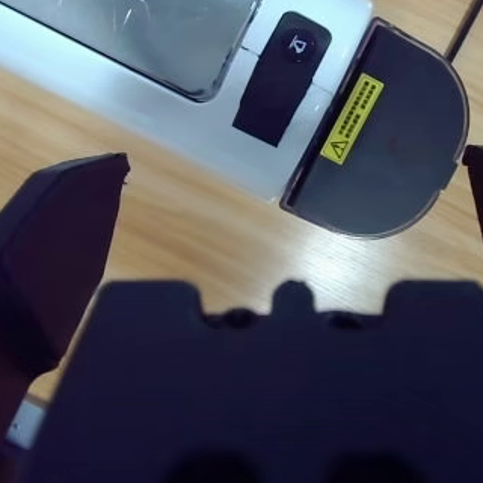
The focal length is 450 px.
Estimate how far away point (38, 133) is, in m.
0.382
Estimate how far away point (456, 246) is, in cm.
39.7
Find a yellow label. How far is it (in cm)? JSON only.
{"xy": [352, 116], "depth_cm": 22.0}
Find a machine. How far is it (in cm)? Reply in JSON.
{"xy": [98, 24], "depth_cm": 16.6}
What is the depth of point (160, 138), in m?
0.192
